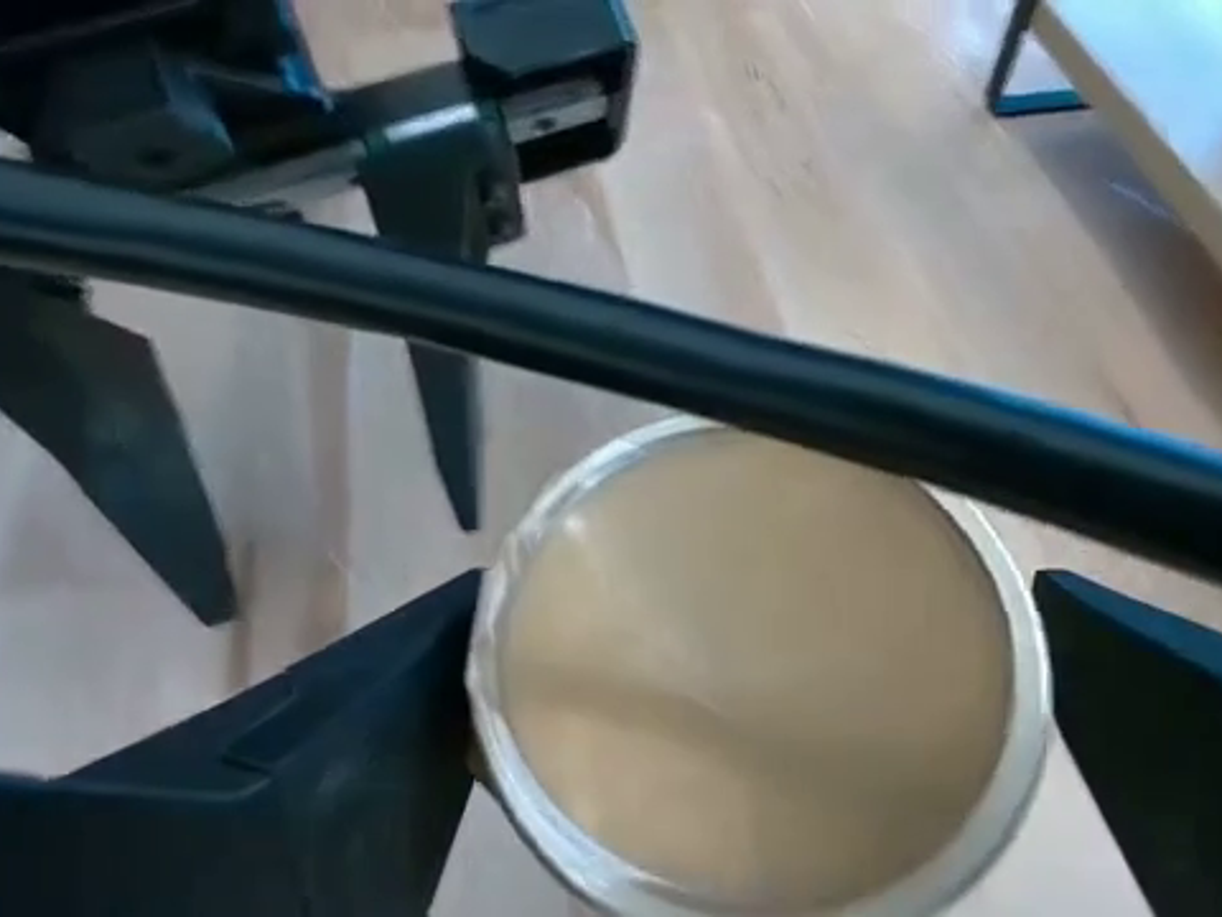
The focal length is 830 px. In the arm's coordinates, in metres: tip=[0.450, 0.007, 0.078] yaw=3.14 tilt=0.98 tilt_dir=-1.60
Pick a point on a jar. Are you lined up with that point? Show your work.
Jar: at (754, 668)
Where the gripper would land if lowered vertically: (773, 604)
Error right in the image: about -0.004 m
Error up in the image: about -0.013 m
Image right, in the arm's axes = (cos(yaw), sin(yaw)) = (cos(3.14), sin(3.14)) = (-1.000, 0.002)
Image up, in the arm's axes = (-sin(yaw), cos(yaw)) = (-0.002, -1.000)
Move = error right * image right + error up * image up = -0.004 * (-1.000, 0.002) + (-0.013) * (-0.002, -1.000) = (0.004, 0.013) m
New position = tip + move = (0.450, 0.007) + (0.004, 0.013) = (0.454, 0.020) m
Distance to move = sqrt(0.004^2 + 0.013^2) = 0.014 m
Lined up (within 0.02 m)? 0.014 < 0.02, so yes
